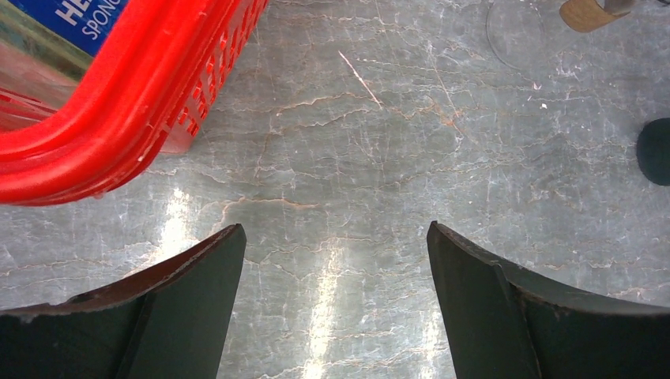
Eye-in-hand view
Quick one: how much further out is the point at (148, 254) than the point at (141, 272) in metres? Leave out the unit. -> 0.182
How do the point at (633, 239) and the point at (368, 117) compare, which is closer to the camera? -> point at (368, 117)
Camera-to-point at (397, 276) range in metres? Leave out the unit. -> 0.338
I need to know: is the point at (276, 204) over 0.7 metres from the camera? Write 1 for yes and 0 for no. -> 0
